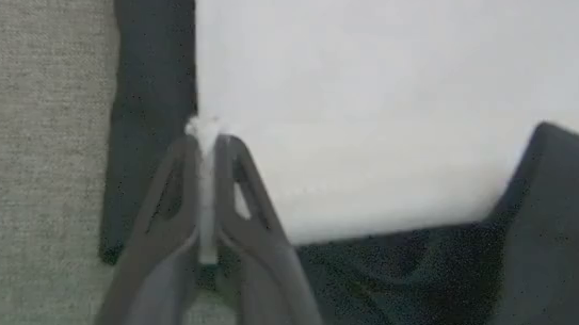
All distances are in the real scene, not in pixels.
The Euclidean distance from the spot at column 232, row 92 to the spot at column 513, row 59 measures 10.2cm.
Comparing how far the spot at column 513, row 59 and the spot at column 50, row 11 are from the camera, the nearer is the spot at column 50, row 11.
Of the spot at column 69, row 167 and the spot at column 166, row 35, nearest the camera position is the spot at column 69, row 167.
